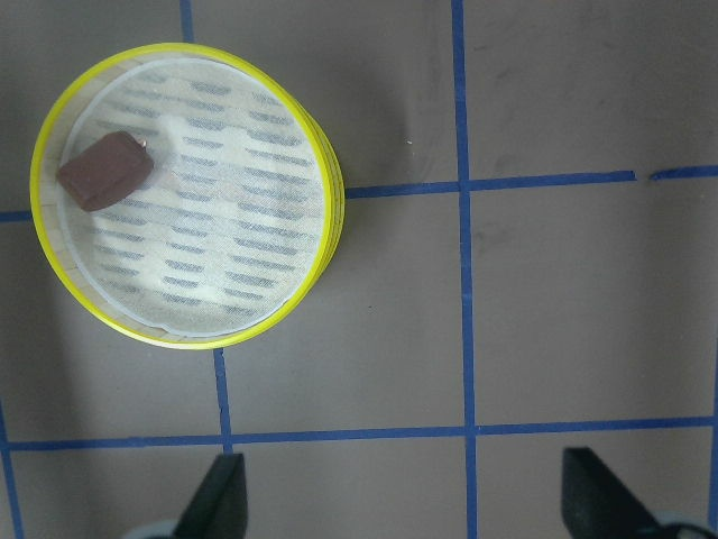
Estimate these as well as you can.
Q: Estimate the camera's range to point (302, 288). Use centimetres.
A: 36.8
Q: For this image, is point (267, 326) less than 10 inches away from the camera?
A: No
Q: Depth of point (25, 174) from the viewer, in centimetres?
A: 49.3
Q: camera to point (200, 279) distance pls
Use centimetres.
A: 40.8
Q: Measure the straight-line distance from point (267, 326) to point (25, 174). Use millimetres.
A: 309
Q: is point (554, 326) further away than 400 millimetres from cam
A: Yes
